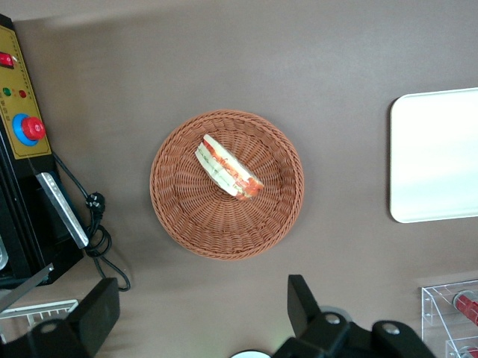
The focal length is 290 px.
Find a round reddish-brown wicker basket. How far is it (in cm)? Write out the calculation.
Position in the image: (187, 212)
Edge pixels: (149, 184), (303, 184)
Apparent size = 303 - 149 = 154 px
Real size ≈ 29.1 cm
Distance = focal length * real size / apparent size = 290 * 29.1 / 154 = 54.8 cm
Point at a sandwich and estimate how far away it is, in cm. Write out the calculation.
Position in the image: (228, 168)
Edge pixels: (199, 145), (253, 196)
Apparent size = sqrt((253 - 199)^2 + (196 - 145)^2) = 74 px
Real size ≈ 14.3 cm
Distance = focal length * real size / apparent size = 290 * 14.3 / 74 = 56.0 cm
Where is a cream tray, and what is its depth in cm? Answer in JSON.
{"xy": [436, 156], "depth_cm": 57.8}
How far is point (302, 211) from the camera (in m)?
0.610
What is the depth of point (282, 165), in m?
0.559
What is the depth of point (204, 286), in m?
0.647
